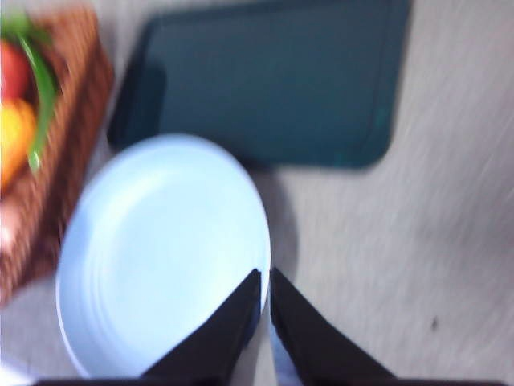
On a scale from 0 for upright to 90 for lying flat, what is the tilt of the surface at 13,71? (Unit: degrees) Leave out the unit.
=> 24
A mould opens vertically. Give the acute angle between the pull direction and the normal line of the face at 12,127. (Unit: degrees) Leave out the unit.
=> 50
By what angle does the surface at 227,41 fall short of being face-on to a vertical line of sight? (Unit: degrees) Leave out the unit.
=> 1
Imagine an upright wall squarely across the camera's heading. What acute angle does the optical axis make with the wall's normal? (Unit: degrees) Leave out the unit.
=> 60
